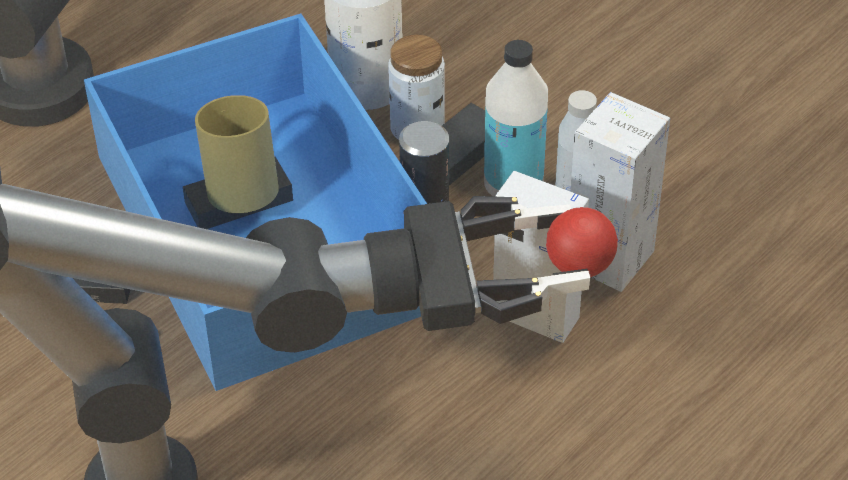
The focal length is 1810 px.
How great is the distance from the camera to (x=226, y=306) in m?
1.579

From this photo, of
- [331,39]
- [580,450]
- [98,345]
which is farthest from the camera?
[331,39]

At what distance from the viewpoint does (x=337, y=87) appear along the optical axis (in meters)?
2.011

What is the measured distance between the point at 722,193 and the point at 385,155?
39.5cm

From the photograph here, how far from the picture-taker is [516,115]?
1.933 m

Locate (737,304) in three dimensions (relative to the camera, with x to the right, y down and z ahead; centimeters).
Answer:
(33.3, 6.9, 192.4)

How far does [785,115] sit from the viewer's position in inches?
83.62

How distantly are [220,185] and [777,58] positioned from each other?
711mm

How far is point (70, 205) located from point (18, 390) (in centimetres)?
43.8

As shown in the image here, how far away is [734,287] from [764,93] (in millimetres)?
316

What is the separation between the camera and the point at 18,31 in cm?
201.9

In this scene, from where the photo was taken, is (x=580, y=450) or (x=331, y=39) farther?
(x=331, y=39)

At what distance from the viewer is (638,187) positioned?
6.029 ft

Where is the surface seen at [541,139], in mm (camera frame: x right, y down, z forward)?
(128, -110, 1979)

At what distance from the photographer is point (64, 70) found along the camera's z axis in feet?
6.991

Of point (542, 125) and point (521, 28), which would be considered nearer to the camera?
point (542, 125)

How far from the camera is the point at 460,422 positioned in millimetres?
1821
